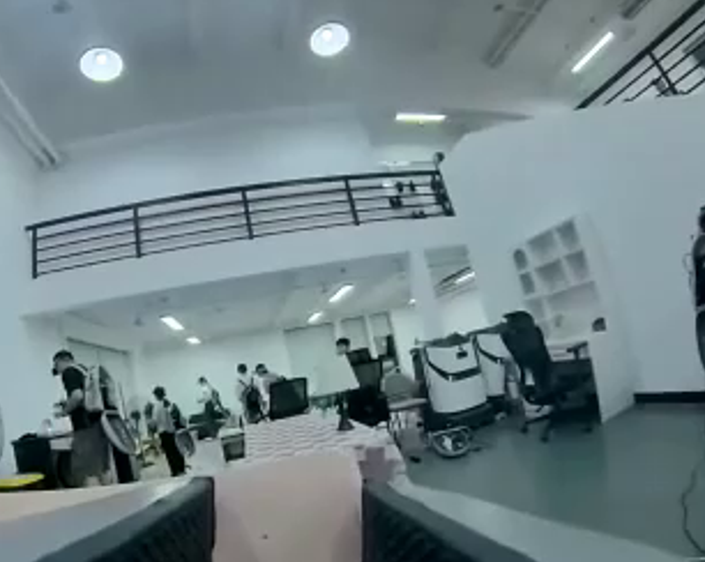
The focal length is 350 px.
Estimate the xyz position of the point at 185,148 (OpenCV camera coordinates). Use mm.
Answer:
(-2380, -2011, 4587)

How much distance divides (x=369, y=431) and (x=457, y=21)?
21.727 ft

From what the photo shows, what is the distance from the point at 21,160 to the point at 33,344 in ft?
8.784

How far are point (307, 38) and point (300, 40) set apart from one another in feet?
0.368

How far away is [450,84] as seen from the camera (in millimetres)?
6350

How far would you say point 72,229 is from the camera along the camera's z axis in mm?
3753

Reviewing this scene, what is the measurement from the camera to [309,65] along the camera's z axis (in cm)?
539.1

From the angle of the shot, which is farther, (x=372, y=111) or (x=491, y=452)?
(x=372, y=111)

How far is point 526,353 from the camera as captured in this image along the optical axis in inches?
112.29

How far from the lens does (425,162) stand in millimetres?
7312

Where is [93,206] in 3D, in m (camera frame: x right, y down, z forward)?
(-3.522, -1.128, 3.947)

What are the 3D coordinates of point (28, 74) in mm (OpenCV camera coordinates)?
(-4420, -3156, 3296)

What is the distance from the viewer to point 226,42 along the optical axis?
4463 millimetres

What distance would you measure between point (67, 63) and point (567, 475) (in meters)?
7.073

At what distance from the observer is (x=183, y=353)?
19.223 feet

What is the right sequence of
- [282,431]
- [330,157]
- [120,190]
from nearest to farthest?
1. [282,431]
2. [120,190]
3. [330,157]

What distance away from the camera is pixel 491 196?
171.53 inches

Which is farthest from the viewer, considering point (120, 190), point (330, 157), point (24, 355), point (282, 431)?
point (330, 157)

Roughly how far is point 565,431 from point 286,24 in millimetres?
6062

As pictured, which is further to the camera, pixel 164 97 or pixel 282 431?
pixel 164 97

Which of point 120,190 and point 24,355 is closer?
point 24,355

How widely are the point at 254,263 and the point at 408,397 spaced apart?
2473 millimetres

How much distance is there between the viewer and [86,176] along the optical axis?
159.16 inches
